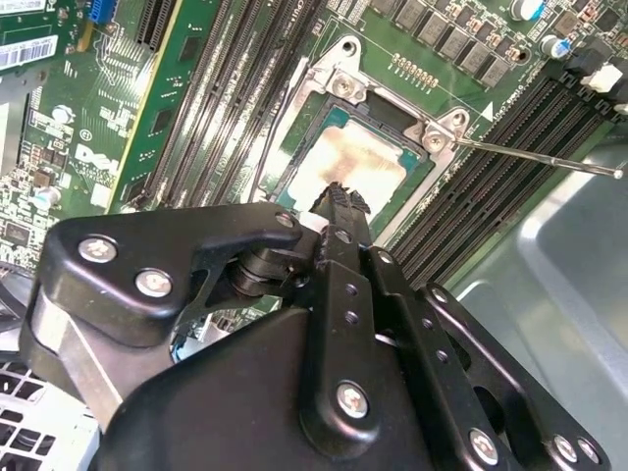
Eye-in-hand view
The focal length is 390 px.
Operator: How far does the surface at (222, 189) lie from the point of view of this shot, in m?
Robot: 0.185 metres.
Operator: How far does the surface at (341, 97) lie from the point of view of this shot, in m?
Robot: 0.157 metres.
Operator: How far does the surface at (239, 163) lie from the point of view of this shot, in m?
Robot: 0.177 metres.
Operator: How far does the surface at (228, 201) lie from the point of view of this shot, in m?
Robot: 0.188 metres.
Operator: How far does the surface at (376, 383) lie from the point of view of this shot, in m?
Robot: 0.068 metres.
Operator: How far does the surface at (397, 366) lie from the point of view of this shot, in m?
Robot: 0.085 metres.
